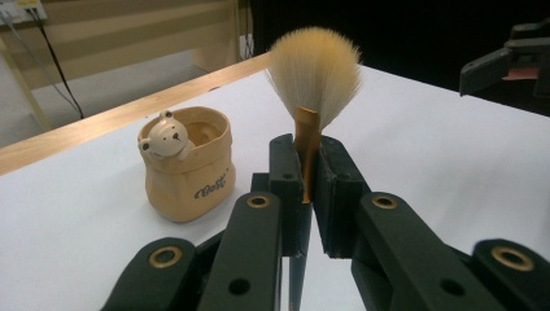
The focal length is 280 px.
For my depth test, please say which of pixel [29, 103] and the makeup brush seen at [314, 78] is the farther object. pixel [29, 103]
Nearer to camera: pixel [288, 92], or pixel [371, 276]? pixel [371, 276]
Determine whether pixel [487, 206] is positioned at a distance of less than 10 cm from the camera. Nope
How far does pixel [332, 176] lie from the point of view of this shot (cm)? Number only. 8.1
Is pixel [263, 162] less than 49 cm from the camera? Yep
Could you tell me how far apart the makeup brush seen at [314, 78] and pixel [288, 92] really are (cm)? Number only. 1.0
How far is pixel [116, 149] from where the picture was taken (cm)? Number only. 34.2
